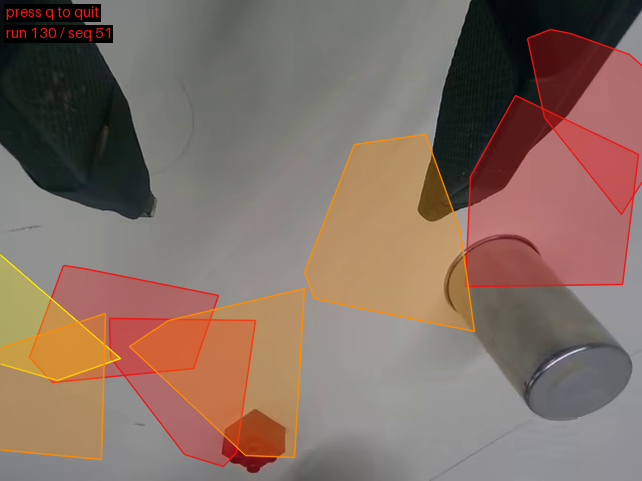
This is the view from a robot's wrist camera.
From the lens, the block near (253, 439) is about 26.1 centimetres away.
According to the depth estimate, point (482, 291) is 20.8 centimetres from the camera.
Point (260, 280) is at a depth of 22.6 centimetres.
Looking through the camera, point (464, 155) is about 7.3 centimetres away.
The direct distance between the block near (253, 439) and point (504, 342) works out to 17.3 centimetres.
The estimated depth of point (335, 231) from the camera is 21.7 centimetres.
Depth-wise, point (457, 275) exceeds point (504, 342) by 4.4 centimetres.
